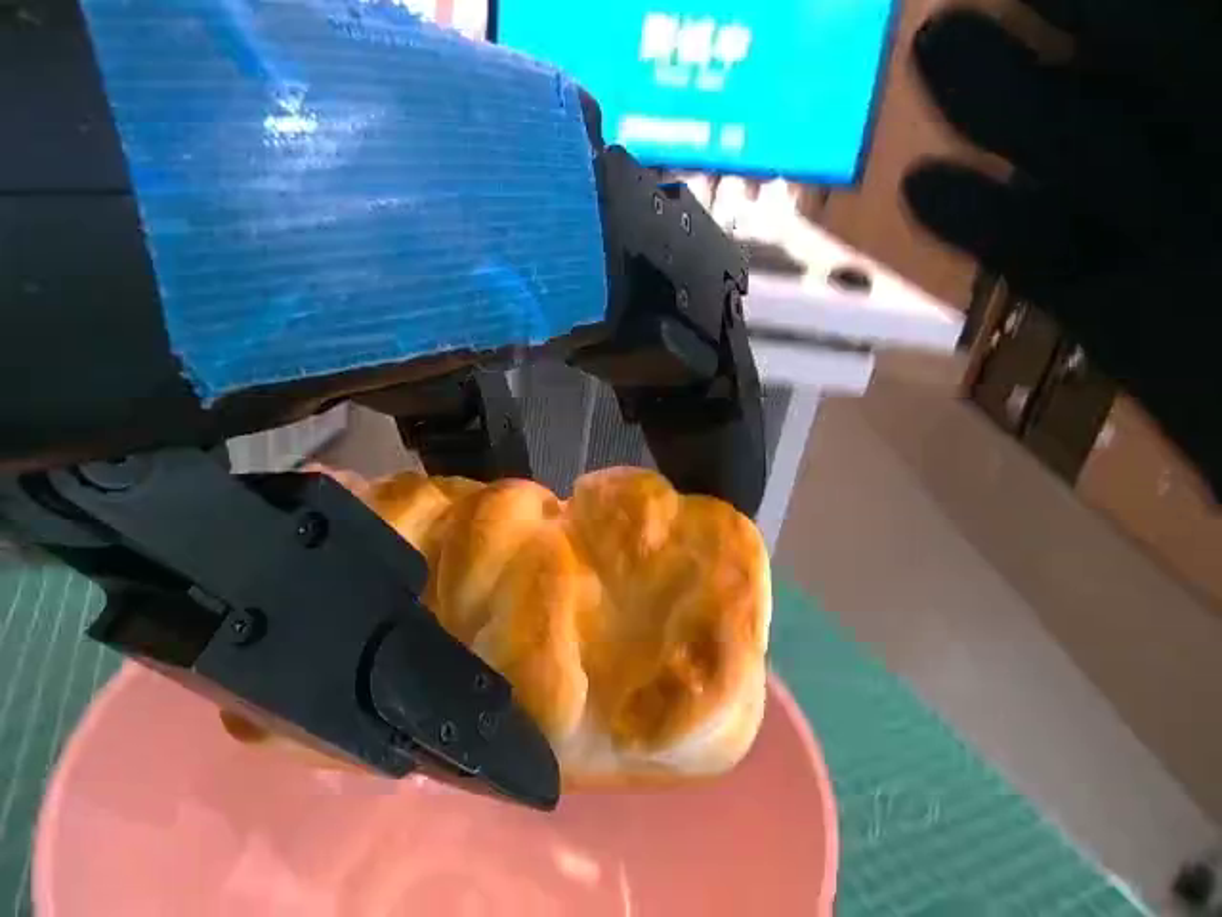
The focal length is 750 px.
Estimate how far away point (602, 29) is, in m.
0.999
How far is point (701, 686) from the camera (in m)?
0.126
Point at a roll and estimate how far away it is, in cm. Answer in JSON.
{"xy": [611, 633], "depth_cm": 13.4}
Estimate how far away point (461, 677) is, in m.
0.098
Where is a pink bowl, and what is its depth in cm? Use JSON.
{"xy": [726, 862], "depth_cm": 22.4}
